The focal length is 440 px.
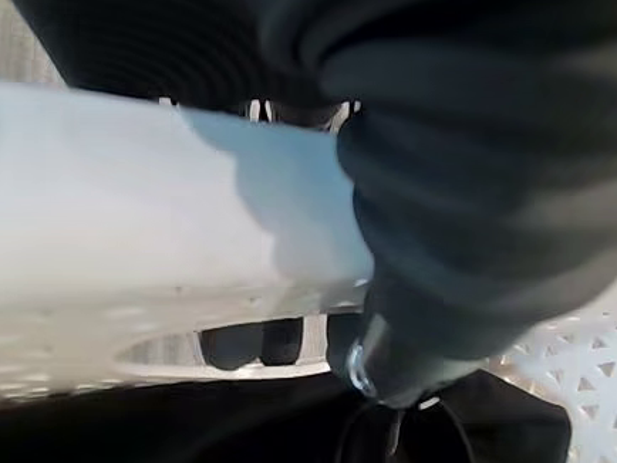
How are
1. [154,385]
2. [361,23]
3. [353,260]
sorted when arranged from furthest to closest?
[154,385] → [353,260] → [361,23]

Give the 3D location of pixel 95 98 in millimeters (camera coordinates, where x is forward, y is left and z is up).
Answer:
(61, 29, 18)

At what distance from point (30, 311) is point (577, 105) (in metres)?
0.07

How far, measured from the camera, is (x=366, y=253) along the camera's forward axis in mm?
77

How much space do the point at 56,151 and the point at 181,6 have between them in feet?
0.09

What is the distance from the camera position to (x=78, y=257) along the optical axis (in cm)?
5.6

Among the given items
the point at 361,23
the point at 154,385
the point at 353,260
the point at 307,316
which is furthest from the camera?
the point at 154,385

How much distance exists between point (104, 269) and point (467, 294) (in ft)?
0.17

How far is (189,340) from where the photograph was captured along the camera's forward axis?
9.7 cm

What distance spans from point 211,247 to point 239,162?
0.01 metres

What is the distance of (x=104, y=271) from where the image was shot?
5.8cm

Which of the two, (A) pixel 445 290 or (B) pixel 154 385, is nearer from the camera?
(A) pixel 445 290

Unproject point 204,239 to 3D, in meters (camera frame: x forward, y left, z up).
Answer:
(0.064, 0.015, -0.001)

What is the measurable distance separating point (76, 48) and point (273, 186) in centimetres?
3.7

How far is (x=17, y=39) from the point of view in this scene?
640 millimetres

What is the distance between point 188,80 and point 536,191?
5.6 centimetres

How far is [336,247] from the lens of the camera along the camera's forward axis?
0.07 meters

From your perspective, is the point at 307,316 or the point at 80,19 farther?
the point at 307,316

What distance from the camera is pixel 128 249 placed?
2.30 inches

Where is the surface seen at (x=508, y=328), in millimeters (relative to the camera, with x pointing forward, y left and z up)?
(70, -31, -15)

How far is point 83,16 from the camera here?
0.07 metres

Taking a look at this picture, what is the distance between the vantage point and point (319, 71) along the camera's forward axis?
0.214 feet

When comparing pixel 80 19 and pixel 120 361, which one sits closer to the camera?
pixel 80 19
